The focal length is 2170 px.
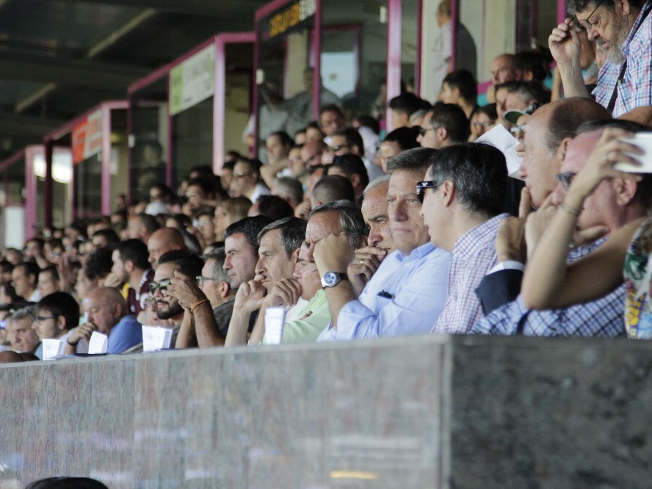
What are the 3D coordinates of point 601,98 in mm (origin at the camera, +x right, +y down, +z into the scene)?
(957, -506, 7550)

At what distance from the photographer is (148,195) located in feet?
86.7

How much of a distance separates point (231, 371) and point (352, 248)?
3485mm

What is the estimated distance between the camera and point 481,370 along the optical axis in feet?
10.9

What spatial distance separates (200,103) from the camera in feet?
79.7

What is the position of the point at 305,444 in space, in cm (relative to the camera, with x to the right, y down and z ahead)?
(-4, 38, 409)

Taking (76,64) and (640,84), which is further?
(76,64)

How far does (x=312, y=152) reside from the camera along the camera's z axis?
13594 mm

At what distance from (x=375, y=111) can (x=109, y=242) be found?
9.24 ft

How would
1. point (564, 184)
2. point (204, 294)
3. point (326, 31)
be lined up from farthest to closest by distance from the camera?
point (326, 31), point (204, 294), point (564, 184)

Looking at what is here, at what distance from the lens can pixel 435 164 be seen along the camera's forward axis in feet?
19.5

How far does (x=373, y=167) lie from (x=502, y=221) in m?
7.48

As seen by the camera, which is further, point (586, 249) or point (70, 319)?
point (70, 319)

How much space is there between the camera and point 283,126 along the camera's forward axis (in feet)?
64.3

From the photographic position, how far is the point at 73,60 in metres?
30.6

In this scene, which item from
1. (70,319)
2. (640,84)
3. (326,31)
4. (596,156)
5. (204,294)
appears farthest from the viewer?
(326,31)

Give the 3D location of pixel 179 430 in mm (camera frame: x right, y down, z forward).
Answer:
(-363, 461, 5385)

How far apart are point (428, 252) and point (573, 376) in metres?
3.27

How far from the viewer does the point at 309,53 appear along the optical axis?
1872cm

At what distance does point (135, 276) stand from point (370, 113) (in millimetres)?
3546

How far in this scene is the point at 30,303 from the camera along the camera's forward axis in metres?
15.9

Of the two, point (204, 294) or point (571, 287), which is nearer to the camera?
point (571, 287)

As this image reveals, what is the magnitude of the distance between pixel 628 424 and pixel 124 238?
16.4 meters
